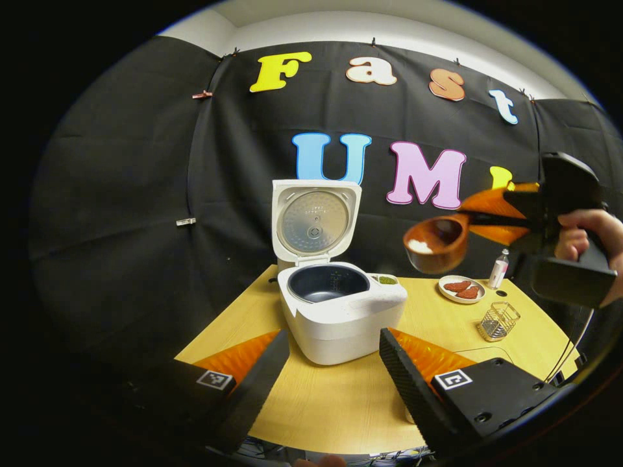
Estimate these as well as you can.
> Estimate the camera's range to the spot at (371, 126). In centimeters, please.
Approx. 71.7 cm.
> Estimate depth: the spot at (450, 124). In centimeters, please.
Approx. 65.1 cm.
> Is the spot at (416, 187) more distant from the camera than 100 cm? Write 1 for yes and 0 for no.
0
> If I drew a straight line from the spot at (274, 281) to the spot at (416, 187), how long would it be, in centimeters?
Approx. 72.4 cm.
> How far is the spot at (383, 368) from where the picture was taken, in centimeters?
Approx. 35.0 cm.
> camera to the spot at (357, 357) distance pls
In centimeters, please.
Approx. 37.4 cm.
> What's the difference between how far the spot at (274, 281) is and how far the spot at (306, 312) is from the camera, in centimeters?
Approx. 45.6 cm.
> What's the spatial distance between the spot at (371, 126) and the spot at (357, 357), in centimeters?
Approx. 89.3 cm.
